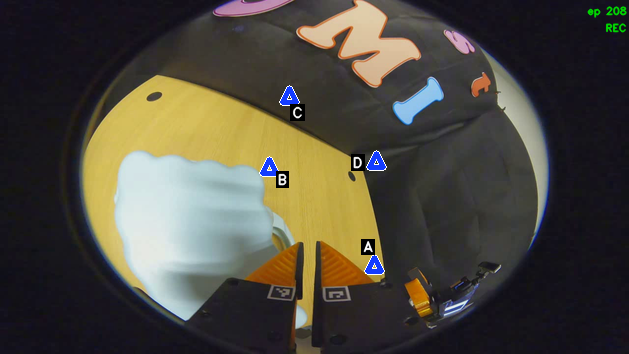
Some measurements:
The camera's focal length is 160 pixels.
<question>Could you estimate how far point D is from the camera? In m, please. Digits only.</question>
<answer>0.834</answer>
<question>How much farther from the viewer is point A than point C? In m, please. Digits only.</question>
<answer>0.068</answer>
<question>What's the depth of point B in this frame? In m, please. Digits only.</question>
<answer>0.418</answer>
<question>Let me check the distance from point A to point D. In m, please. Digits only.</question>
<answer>0.615</answer>
